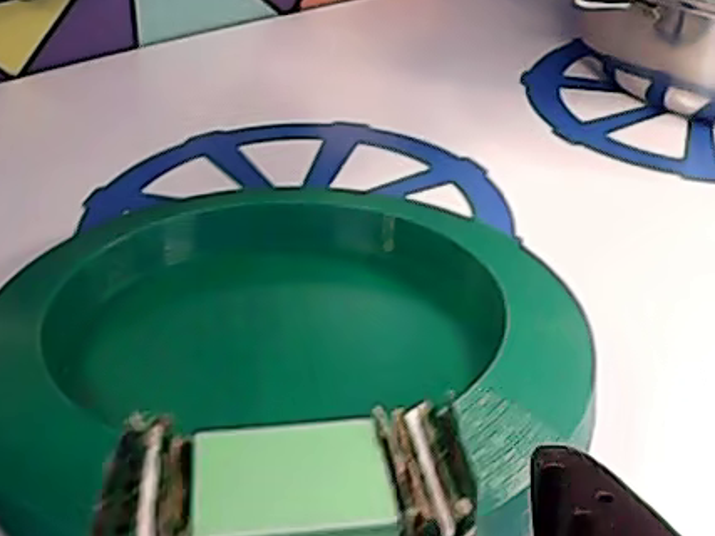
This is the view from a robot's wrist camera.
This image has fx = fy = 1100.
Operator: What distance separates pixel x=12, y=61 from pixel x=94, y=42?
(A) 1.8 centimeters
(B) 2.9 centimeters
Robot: (B) 2.9 centimeters
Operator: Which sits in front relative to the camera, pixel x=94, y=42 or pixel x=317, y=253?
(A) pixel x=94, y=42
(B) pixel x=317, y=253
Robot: (B) pixel x=317, y=253
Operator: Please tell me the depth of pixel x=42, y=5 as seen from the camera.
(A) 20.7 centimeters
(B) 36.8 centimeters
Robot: (B) 36.8 centimeters
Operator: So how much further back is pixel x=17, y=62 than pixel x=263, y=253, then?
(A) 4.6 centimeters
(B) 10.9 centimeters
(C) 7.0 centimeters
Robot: (B) 10.9 centimeters
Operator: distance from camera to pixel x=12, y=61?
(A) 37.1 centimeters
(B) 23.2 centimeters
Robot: (A) 37.1 centimeters
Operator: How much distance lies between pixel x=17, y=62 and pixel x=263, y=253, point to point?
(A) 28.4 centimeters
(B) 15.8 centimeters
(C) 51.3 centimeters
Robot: (B) 15.8 centimeters
